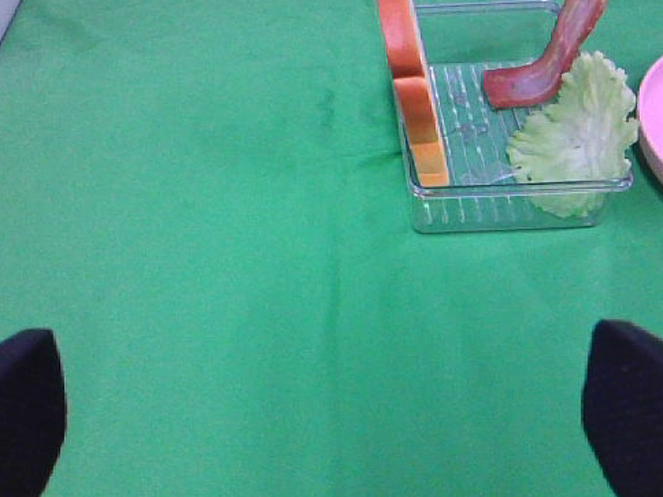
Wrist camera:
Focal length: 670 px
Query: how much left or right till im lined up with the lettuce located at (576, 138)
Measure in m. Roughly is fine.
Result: 0.18 m to the right or so.
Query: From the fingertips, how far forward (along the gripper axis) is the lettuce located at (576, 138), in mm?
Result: Still 348 mm.
